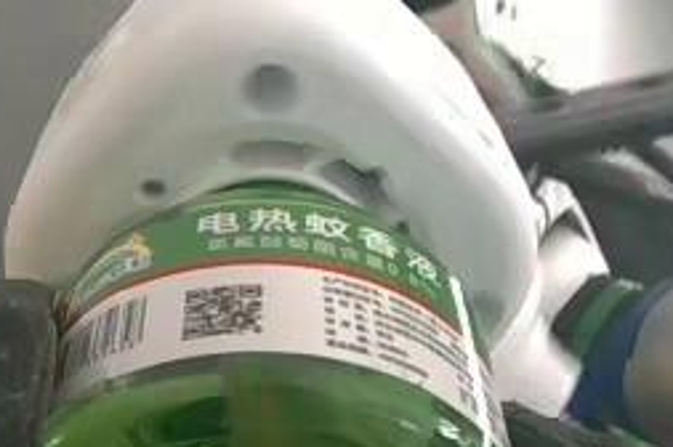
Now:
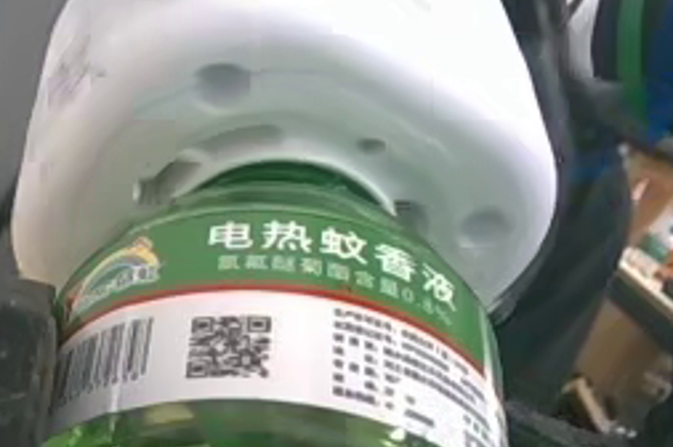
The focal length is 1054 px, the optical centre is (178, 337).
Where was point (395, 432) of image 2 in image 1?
moved
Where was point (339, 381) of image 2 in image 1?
moved
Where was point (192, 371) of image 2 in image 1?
moved
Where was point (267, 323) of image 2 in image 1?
moved
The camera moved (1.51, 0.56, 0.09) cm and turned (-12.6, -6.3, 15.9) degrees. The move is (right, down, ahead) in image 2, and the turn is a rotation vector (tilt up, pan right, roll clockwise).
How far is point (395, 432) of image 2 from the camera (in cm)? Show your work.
In image 1: it moved, so can't triangulate
Depth by eye ≈ 7.3 cm
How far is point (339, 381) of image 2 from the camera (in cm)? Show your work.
In image 1: it moved, so can't triangulate
Depth by eye ≈ 7.5 cm
